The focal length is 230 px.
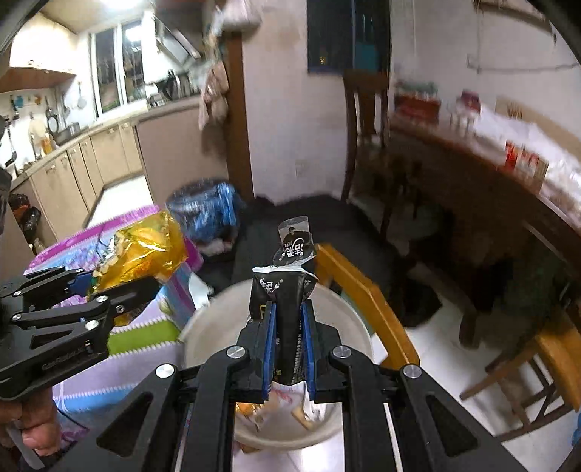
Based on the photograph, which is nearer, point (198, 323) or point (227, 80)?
point (198, 323)

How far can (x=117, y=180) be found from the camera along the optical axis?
225.8 centimetres

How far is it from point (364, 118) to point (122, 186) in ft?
8.57

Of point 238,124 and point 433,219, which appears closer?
point 238,124

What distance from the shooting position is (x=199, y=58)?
53.95 inches

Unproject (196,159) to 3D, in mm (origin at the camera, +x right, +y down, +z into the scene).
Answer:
(-577, -481, 1302)

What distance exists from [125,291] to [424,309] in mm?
1121

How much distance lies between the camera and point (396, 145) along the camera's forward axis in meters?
0.51

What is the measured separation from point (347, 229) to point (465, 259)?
1.969ft

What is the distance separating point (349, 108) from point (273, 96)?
50.2 centimetres

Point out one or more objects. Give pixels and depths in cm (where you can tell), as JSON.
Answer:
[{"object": "white basin", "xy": [214, 330], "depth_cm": 34.9}, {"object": "cluttered dark sideboard", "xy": [497, 179]}, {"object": "yellow wooden chair", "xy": [361, 303]}, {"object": "blue bag", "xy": [204, 209], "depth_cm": 103.9}, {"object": "black torn pouch", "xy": [289, 292], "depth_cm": 12.2}]

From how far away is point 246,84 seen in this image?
936 millimetres

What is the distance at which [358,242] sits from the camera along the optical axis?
3.419 ft

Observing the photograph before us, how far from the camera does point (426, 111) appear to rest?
3.985ft

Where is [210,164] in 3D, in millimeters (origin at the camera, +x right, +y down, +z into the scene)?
(-504, -459, 1368)

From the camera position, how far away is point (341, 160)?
1.48 meters

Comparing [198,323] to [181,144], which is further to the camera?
[181,144]

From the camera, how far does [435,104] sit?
3.889 feet
